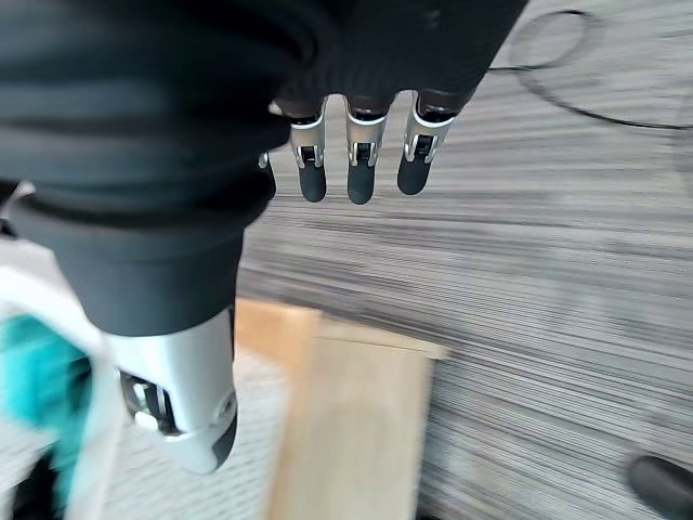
<question>What's the distance to point (x=562, y=470) from the camera position in cm? A rough figure will do. Number only.</question>
<answer>51</answer>
<question>How far from the camera would you say point (x=332, y=44) is in cm? A rough figure will do. Number only.</question>
<answer>6</answer>
<question>Tell me the distance between point (x=487, y=407) and point (x=396, y=41). Answer in cm. A rough figure will do. Number only.</question>
<answer>63</answer>
<question>Let me know the depth of point (x=234, y=503). Answer in cm. A rough figure will do. Number only.</question>
<answer>23</answer>
<question>Can you measure point (x=234, y=503) to point (x=562, y=470) in cm? A rough figure will do. Number only.</question>
<answer>51</answer>
<question>Can you estimate how far point (x=360, y=129) is from point (x=332, y=44) in cm? A rough figure will do. Number only.</question>
<answer>9</answer>
<question>What's the distance to point (x=487, y=407) from the camera position in cm? A rough figure will do. Number only.</question>
<answer>58</answer>
<question>depth of point (x=396, y=41)
Answer in cm. A rough figure will do. Number only.</question>
<answer>6</answer>
